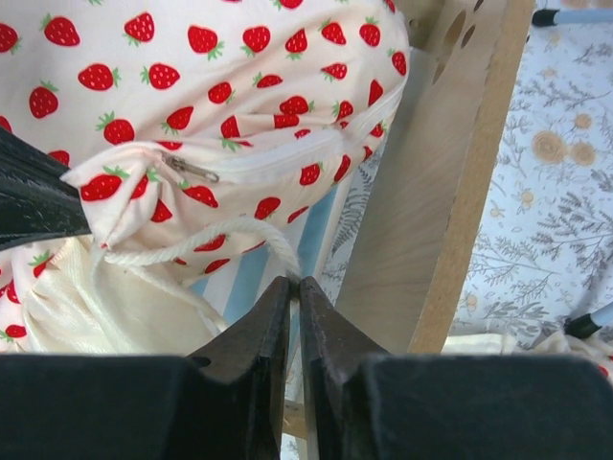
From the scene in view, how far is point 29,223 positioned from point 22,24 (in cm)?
14.2

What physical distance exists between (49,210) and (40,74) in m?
0.119

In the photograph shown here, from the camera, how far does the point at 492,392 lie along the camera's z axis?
32 mm

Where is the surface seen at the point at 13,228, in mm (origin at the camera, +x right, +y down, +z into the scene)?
(-108, 0, 149)

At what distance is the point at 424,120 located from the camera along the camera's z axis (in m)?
0.266

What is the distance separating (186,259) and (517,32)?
176 mm

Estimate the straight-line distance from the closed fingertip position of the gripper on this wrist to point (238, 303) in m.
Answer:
0.173

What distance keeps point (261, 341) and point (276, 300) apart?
1.06 inches

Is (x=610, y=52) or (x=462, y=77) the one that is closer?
(x=462, y=77)

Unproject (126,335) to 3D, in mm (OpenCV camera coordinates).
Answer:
(-76, 45, 171)

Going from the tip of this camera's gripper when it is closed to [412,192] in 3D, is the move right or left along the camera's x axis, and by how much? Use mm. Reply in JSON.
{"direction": "right", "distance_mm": 64}

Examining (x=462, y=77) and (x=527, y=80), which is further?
(x=527, y=80)

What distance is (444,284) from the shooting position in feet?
0.515

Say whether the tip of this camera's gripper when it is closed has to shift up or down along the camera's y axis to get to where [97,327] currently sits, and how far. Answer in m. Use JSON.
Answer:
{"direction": "down", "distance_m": 0.021}

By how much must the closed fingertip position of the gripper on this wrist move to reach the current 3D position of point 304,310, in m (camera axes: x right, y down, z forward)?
(0.004, 0.002, -0.035)

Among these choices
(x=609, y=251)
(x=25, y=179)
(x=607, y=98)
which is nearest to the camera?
(x=25, y=179)

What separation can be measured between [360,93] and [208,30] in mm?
98

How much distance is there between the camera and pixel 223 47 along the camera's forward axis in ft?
0.786

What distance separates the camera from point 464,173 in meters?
0.167

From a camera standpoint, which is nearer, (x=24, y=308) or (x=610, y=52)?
(x=24, y=308)

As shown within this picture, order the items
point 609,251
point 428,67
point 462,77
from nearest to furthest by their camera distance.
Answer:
point 462,77
point 428,67
point 609,251

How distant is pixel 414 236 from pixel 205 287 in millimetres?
176

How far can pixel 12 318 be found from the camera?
0.211 metres

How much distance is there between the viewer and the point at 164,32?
234mm

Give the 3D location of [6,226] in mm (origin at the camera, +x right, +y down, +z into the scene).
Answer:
(-110, -1, 147)

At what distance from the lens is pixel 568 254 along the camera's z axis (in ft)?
1.457

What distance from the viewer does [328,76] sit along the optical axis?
0.847ft
